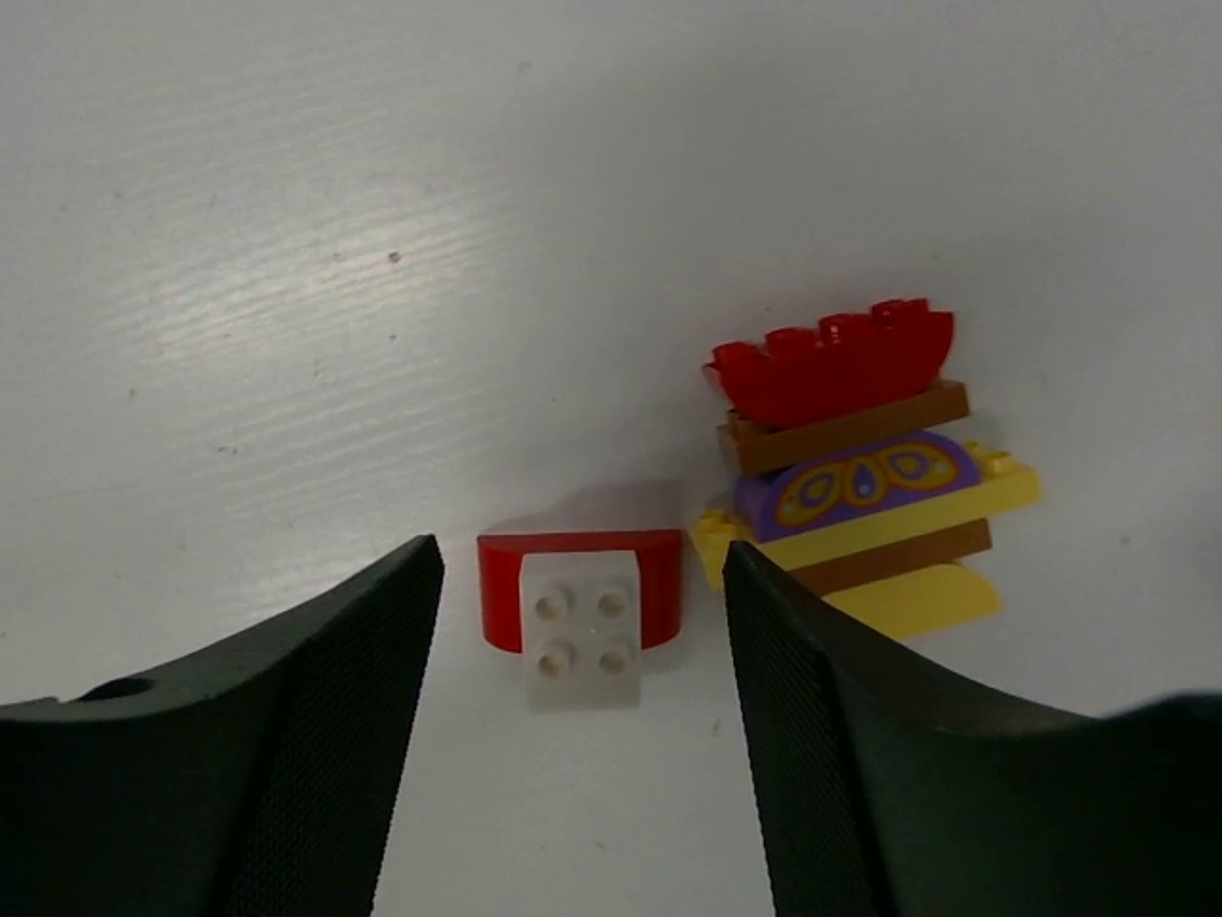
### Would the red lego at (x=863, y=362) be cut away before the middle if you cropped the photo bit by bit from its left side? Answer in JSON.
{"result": "no"}

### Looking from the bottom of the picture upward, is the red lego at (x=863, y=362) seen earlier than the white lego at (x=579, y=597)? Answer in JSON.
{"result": "no"}

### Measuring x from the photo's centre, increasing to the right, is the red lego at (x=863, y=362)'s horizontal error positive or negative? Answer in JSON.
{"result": "positive"}

